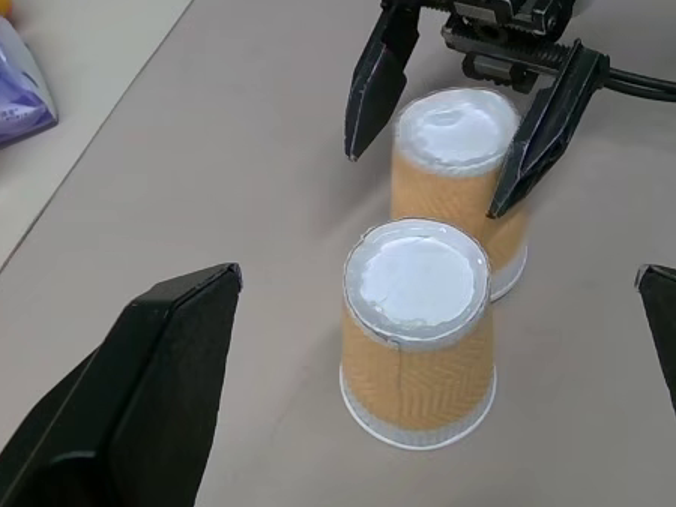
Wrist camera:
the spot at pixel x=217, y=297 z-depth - 9.3 centimetres
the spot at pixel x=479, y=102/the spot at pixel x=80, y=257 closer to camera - the spot at pixel x=479, y=102
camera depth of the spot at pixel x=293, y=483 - 25.0 centimetres
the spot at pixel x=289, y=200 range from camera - 34.1 centimetres
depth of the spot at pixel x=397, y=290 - 20.8 centimetres
